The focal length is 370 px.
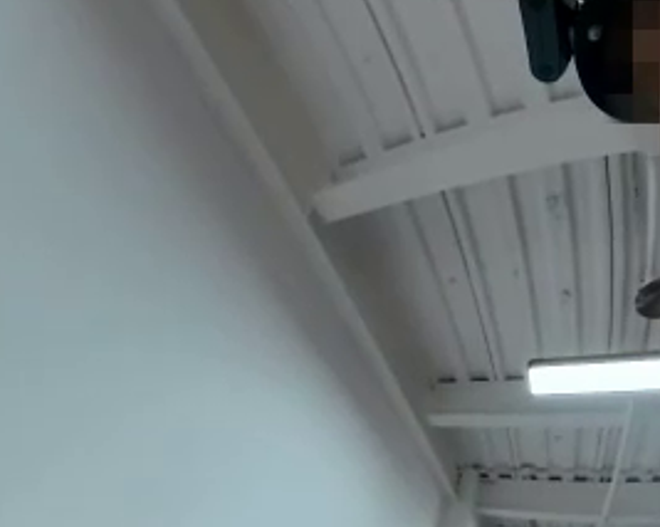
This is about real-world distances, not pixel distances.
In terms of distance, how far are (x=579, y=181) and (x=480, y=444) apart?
2178mm

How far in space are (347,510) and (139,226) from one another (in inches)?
62.86

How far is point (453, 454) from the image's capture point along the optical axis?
279.8cm

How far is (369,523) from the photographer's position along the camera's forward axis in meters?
1.70

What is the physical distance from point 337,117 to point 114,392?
1.44 m

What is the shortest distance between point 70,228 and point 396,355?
1742mm

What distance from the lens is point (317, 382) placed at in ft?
5.49

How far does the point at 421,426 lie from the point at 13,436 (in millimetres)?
2194

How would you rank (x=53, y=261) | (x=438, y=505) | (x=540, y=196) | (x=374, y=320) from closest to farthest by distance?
(x=53, y=261), (x=540, y=196), (x=374, y=320), (x=438, y=505)

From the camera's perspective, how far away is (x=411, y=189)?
1507 mm

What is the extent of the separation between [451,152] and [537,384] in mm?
1018

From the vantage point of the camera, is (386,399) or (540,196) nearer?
(540,196)

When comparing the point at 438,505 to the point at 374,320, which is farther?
the point at 438,505

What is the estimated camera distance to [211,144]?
5.127ft

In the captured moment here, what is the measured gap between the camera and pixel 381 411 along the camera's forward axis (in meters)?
2.06

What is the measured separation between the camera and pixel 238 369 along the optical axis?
1.34 meters

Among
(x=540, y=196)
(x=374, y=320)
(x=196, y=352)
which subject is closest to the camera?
(x=196, y=352)

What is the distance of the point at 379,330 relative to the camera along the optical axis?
6.598ft

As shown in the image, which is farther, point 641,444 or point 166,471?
point 641,444

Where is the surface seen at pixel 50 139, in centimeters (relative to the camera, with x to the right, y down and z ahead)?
(-84.9, -42.6, 101.9)

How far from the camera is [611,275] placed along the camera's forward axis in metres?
1.57

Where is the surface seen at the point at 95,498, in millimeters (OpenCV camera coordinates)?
(-671, 623, 796)

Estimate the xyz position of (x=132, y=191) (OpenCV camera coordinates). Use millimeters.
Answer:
(-664, -267, 1213)
